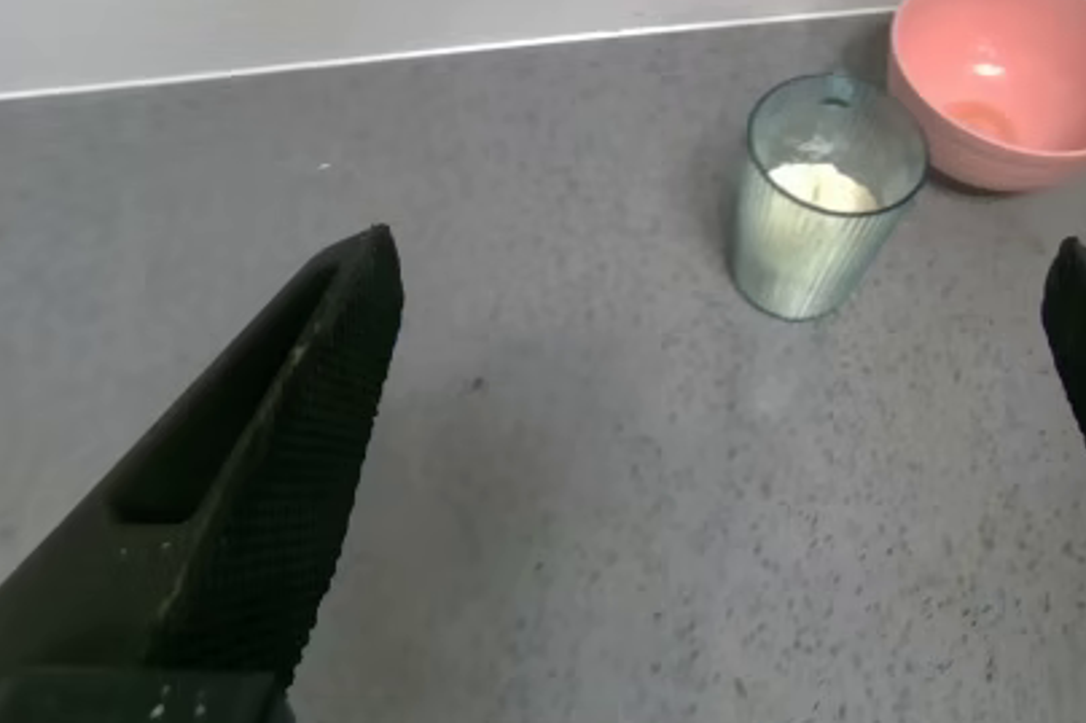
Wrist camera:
### In this image, is the pale blue-green ribbed cup seen at (837, 162) narrower than 40mm?
[A] No
[B] Yes
A

### Can u tell how long the pale blue-green ribbed cup seen at (837, 162) is
[A] 187mm
[B] 122mm
B

### i need the depth for the pale blue-green ribbed cup seen at (837, 162)
[A] 1635mm
[B] 223mm
[C] 433mm
[D] 842mm
C

